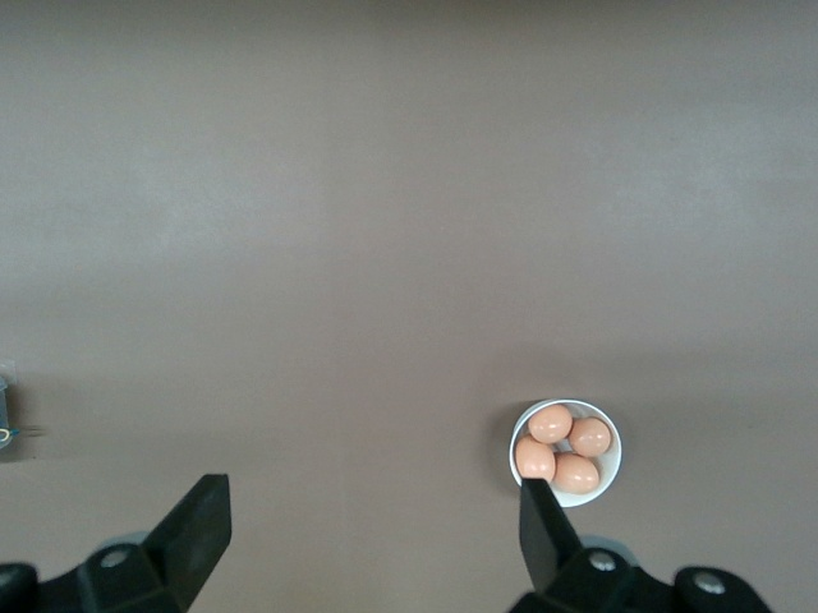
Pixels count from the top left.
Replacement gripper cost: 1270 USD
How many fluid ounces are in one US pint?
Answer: One US pint is 16 US fluid ounces.
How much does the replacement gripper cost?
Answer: 1270 USD.
Compute the distance along the gripper's forward axis from the finger tips to the round white bowl located at [614, 470]. Answer in mm. Tell me briefly.
Answer: Around 344 millimeters to go.
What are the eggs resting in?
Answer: A white bowl.
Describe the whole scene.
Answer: A small white bowl holding brown eggs sits on a plain greyish-beige surface. Two black gripper fingers reach in from the bottom edge, one of them right by the bowl. Part of a small bluish object shows at the left edge, and the rest of the surface is mostly empty.
Right or left: which way to slide the gripper toward the round white bowl located at [614, 470]? Tell me briefly.
Answer: It's right for the round white bowl located at [614, 470].
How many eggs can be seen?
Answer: There are four eggs in view.
